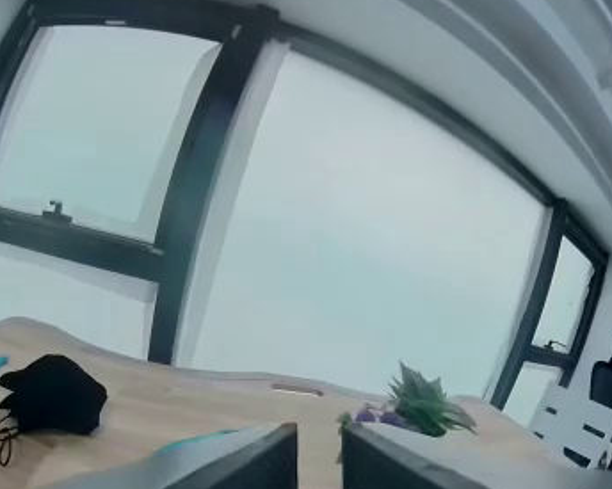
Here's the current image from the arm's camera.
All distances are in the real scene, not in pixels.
How much distance lies between the spot at [499, 228] and the spot at [458, 219], point to point?
11.3 inches

How far away does the spot at [299, 61] sit from the point where this was shot?
35.1 inches

Do you think the spot at [440, 141] or the spot at [262, 408] is closer to the camera?
the spot at [262, 408]

30 inches: is the spot at [499, 228] farther than that from the camera? True or false?
true

